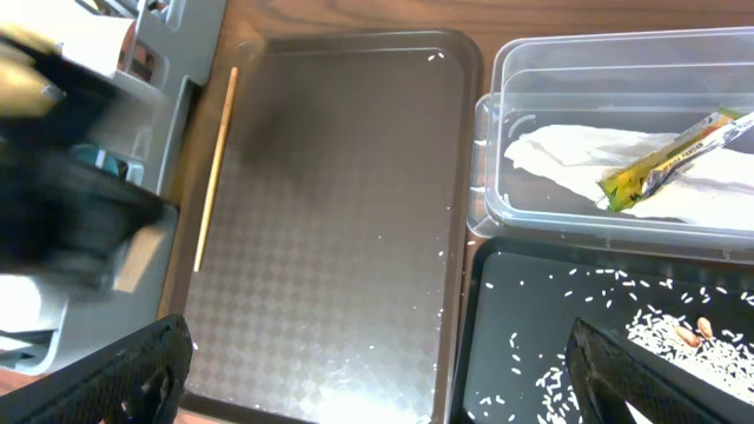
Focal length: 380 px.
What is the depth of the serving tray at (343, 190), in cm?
40.7
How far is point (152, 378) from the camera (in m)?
0.083
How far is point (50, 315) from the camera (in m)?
0.335
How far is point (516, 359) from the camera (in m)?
0.324
